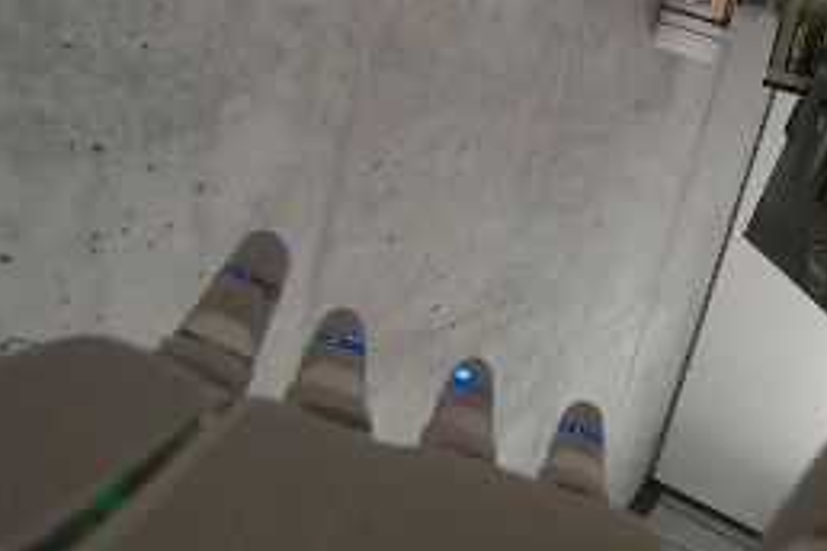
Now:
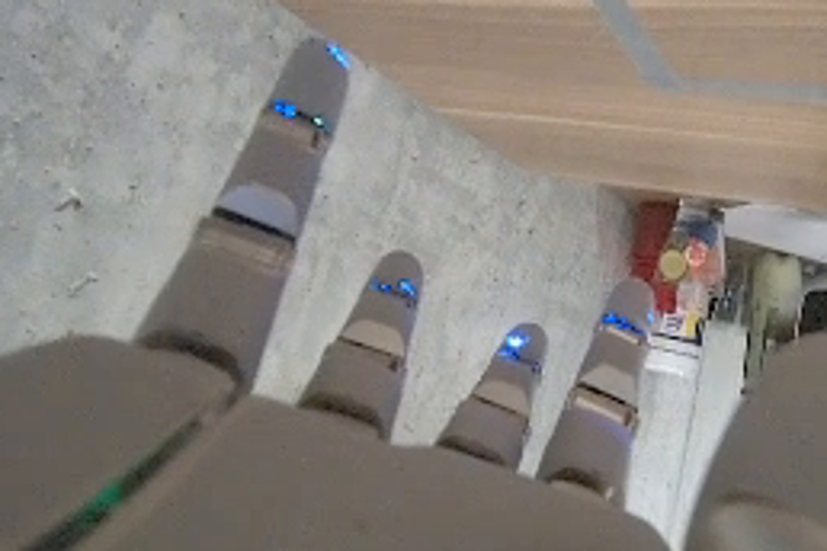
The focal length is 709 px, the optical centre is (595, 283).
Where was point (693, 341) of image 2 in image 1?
[720, 24]
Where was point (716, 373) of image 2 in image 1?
[740, 63]
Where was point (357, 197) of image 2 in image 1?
out of view
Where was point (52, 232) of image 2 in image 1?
out of view
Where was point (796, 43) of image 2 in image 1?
out of view
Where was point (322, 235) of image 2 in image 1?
out of view
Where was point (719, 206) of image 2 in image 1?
out of view
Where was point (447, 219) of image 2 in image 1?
out of view
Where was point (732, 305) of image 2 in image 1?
out of view
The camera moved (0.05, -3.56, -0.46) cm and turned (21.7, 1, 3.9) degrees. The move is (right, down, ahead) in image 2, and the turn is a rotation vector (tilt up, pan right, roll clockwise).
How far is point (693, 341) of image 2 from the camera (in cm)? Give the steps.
Same point in image 1: (720, 24)
Lens distortion: small, but non-square pixels can throw off triangulation
Depth by eye ≈ 112.3 cm
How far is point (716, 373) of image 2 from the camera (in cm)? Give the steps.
Same point in image 1: (740, 63)
Lens distortion: small, but non-square pixels can throw off triangulation
Depth by eye ≈ 114.4 cm
